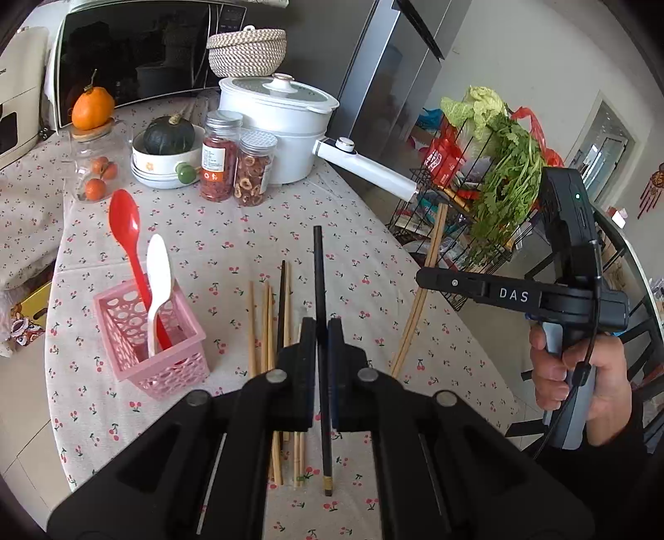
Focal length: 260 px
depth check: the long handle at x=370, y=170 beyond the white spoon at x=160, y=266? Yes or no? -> Yes
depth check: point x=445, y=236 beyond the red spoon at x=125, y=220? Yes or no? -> Yes
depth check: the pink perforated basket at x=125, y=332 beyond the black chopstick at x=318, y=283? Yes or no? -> Yes
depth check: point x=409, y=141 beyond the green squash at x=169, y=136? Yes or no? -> Yes
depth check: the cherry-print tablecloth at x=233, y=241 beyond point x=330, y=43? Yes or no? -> No
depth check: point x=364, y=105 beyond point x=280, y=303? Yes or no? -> Yes
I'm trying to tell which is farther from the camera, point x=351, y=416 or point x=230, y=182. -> point x=230, y=182
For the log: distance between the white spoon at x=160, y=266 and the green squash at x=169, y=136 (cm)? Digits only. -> 31.0
